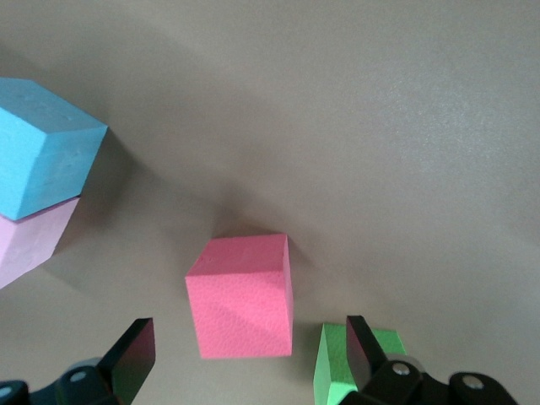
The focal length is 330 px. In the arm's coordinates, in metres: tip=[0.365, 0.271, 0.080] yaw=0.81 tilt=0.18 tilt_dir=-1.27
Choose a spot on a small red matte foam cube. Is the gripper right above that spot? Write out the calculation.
Small red matte foam cube: at (239, 278)
Going straight down, the gripper lands at: (256, 297)
Offset right in the picture ≈ -0.009 m
Offset up in the picture ≈ 0.011 m
Picture right, in the arm's axes = (cos(yaw), sin(yaw)) = (cos(0.81), sin(0.81)) = (0.689, 0.724)
Picture up, in the arm's axes = (-sin(yaw), cos(yaw)) = (-0.724, 0.689)
Move = offset right × picture right + offset up × picture up = -0.009 × (0.689, 0.724) + 0.011 × (-0.724, 0.689) = (-0.014, 0.001) m
Target = tip + move = (0.365, 0.271) + (-0.014, 0.001) = (0.351, 0.272) m
Length of the move = √((-0.014)² + 0.001²) = 0.014 m
Lined up (within 0.02 m)? 0.014 < 0.02, so yes
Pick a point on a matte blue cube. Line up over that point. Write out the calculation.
Matte blue cube: at (51, 139)
Going straight down, the gripper lands at: (256, 297)
Offset right in the picture ≈ -0.111 m
Offset up in the picture ≈ 0.089 m
Picture right, in the arm's axes = (cos(yaw), sin(yaw)) = (cos(0.81), sin(0.81)) = (0.689, 0.724)
Picture up, in the arm's axes = (-sin(yaw), cos(yaw)) = (-0.724, 0.689)
Move = offset right × picture right + offset up × picture up = -0.111 × (0.689, 0.724) + 0.089 × (-0.724, 0.689) = (-0.141, -0.019) m
Target = tip + move = (0.365, 0.271) + (-0.141, -0.019) = (0.224, 0.252) m
Length of the move = √((-0.141)² + (-0.019)²) = 0.142 m
Lined up already (within 0.02 m)? 0.142 ≥ 0.02, so no
